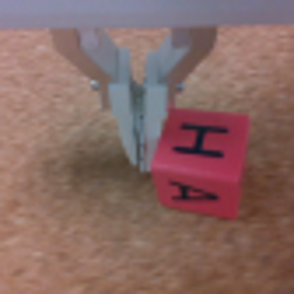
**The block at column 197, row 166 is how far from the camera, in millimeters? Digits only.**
143

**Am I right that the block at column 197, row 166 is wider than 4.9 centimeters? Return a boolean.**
False

